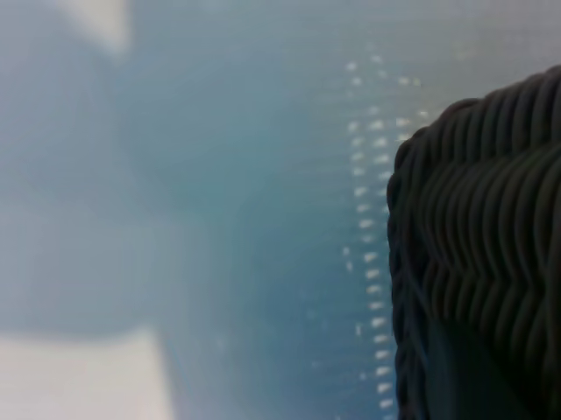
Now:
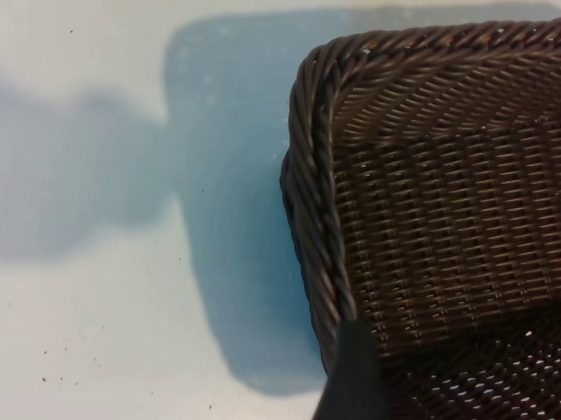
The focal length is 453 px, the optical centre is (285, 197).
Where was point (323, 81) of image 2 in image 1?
moved
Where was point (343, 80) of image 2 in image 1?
moved
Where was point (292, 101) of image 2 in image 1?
moved
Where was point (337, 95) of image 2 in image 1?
moved
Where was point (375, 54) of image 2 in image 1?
moved
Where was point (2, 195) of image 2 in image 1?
out of view
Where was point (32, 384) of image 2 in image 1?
out of view
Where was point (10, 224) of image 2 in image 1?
out of view
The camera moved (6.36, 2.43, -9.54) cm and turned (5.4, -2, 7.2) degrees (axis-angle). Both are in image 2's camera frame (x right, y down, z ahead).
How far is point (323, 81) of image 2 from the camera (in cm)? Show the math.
Match in image 1: it moved, so can't triangulate
Depth by eye ≈ 10.7 cm
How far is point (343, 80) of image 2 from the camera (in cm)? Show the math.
Match in image 1: it moved, so can't triangulate
Depth by eye ≈ 10.9 cm
